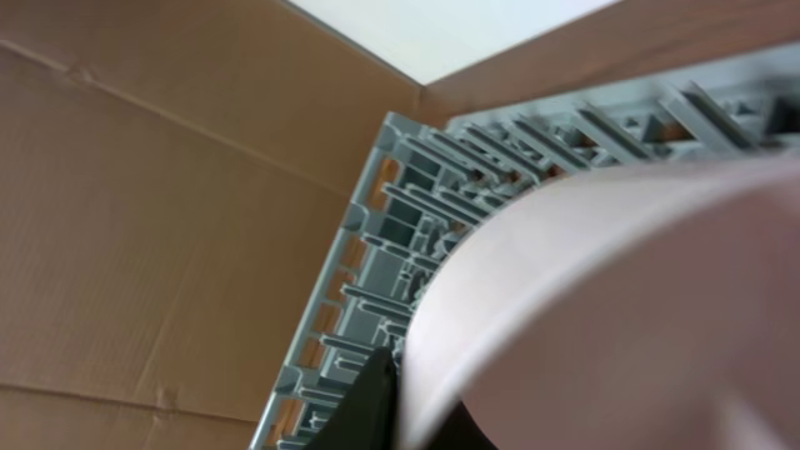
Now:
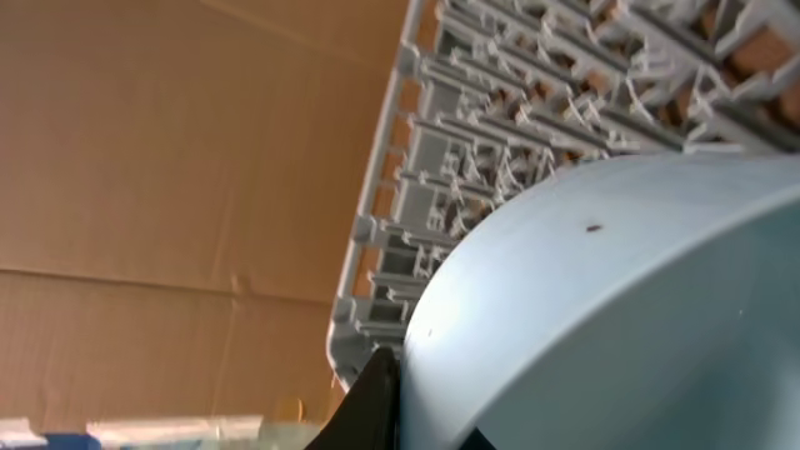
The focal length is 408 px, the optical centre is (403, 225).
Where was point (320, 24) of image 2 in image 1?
[293, 150]
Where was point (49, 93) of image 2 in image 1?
[2, 195]
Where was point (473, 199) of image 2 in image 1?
hidden
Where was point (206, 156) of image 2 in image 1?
[154, 266]
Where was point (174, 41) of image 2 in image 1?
[143, 156]
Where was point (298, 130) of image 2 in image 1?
[254, 247]
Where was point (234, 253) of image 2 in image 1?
[165, 365]
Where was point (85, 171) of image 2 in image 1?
[21, 273]
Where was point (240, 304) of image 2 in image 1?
[161, 419]
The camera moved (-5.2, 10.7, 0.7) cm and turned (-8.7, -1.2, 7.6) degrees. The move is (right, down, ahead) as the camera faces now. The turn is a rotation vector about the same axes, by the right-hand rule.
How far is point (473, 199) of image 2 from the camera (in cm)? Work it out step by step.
In image 1: hidden, so can't triangulate
Depth ≈ 39.4 cm
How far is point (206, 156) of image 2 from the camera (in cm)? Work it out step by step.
In image 1: (154, 266)
Lens distortion: small
Corrected for the turn = (154, 266) rotated by (8.7, 1.2, -7.6) degrees = (171, 235)
Shift in y = 235 - 156 = 79 px
Pixels from centre = 235 - 225 = 10 px
Depth = (focal length * move down - pixels from centre * move ahead) / shift = (408 * 10.7 - 10 * 0.7) / 79 = (4365.6 - 7) / 79 = 4358.6 / 79 = 55.2 cm
